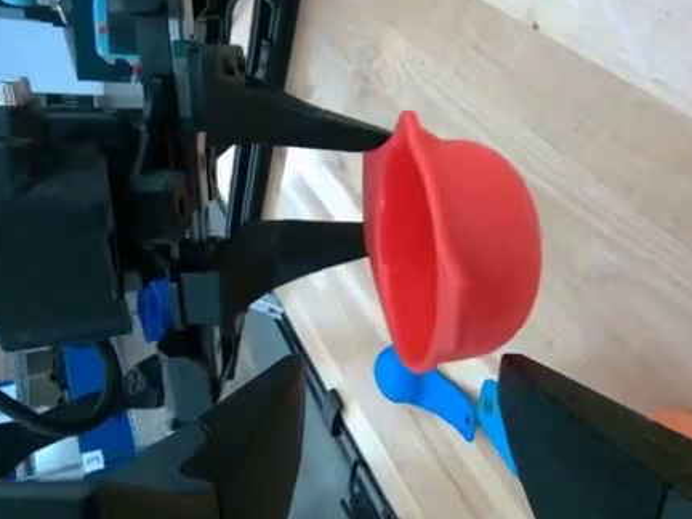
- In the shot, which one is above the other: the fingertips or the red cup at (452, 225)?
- The red cup at (452, 225).
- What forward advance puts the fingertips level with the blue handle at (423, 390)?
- About 27.1cm.
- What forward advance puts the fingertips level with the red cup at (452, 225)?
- About 0.9cm.
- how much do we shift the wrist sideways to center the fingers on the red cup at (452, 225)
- Right 1.1cm.
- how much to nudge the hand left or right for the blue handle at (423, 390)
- Right 5.0cm.
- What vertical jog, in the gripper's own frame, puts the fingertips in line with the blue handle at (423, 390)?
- Down 17.2cm.
